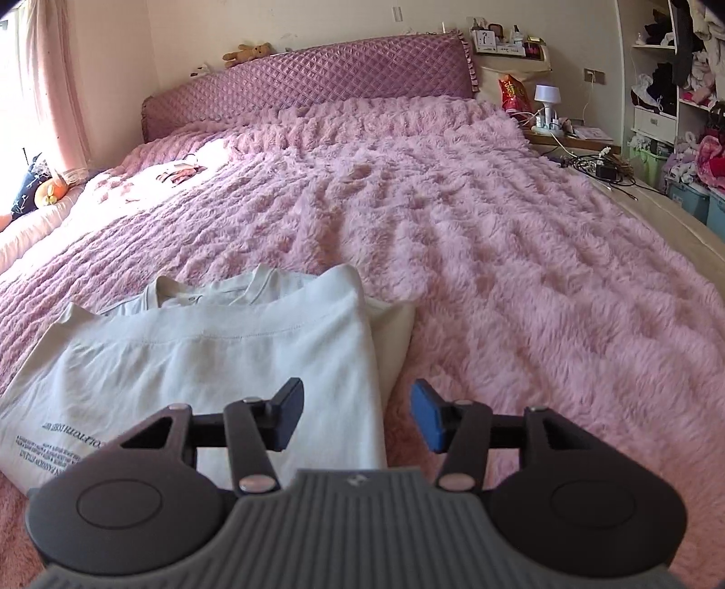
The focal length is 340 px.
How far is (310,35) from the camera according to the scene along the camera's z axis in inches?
62.94

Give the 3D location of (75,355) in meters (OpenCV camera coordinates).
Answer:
(-0.345, 0.063, 0.305)

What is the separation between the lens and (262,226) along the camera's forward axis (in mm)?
570

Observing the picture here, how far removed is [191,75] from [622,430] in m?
2.658

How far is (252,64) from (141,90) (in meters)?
0.872

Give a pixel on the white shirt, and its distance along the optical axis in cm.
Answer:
(218, 363), 28.8 cm

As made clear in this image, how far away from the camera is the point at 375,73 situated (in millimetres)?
1481

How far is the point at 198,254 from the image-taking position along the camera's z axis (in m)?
0.527

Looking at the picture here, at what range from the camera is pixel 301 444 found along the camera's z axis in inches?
8.07

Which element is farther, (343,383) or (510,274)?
(510,274)

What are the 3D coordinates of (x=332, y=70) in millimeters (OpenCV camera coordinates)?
(-136, -1265, 1509)

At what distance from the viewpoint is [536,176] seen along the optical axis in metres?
0.645

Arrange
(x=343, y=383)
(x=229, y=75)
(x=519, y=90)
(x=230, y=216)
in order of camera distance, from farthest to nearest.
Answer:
(x=229, y=75), (x=519, y=90), (x=230, y=216), (x=343, y=383)

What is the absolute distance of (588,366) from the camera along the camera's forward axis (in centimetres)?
21.7

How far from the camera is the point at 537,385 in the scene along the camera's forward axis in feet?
0.717

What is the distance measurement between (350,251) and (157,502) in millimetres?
396

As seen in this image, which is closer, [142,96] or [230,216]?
[230,216]

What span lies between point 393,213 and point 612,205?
473 mm

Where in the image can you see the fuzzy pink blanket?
(499,272)
